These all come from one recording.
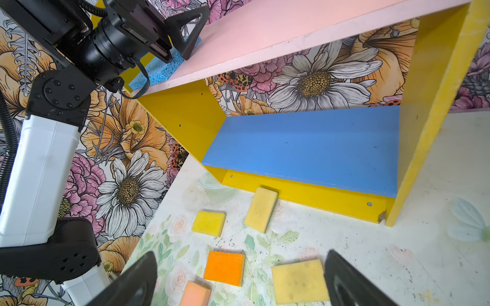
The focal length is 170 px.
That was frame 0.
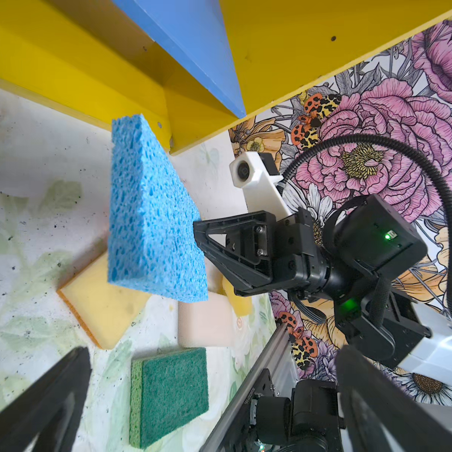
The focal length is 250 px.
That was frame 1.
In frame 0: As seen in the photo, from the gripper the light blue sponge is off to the left.
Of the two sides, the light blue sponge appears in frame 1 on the left.
